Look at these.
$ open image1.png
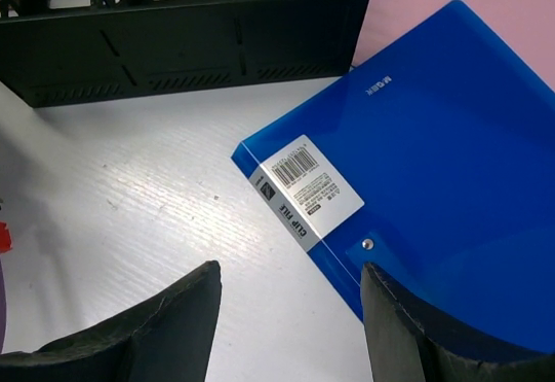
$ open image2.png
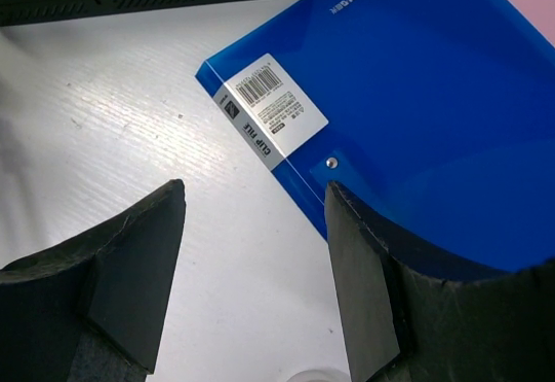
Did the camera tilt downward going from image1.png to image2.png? yes
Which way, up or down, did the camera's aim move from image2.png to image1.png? up
